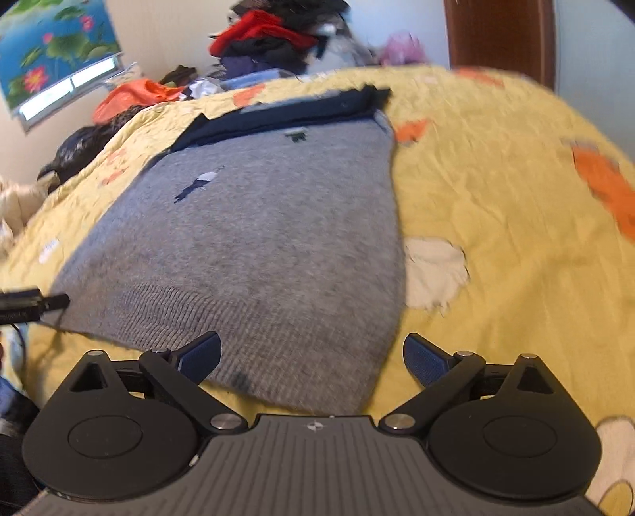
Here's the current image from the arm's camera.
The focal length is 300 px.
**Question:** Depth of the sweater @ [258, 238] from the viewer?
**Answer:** It's 24.5 centimetres away.

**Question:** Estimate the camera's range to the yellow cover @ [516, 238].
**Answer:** It's 18.9 centimetres away.

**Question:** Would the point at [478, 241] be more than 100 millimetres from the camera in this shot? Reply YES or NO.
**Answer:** YES

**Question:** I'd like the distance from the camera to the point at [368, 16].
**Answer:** I'd say 164.5 centimetres.

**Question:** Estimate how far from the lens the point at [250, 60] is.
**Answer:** I'd estimate 144.4 centimetres.

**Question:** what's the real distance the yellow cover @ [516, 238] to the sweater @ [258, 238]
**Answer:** Best guess: 21.1 centimetres.

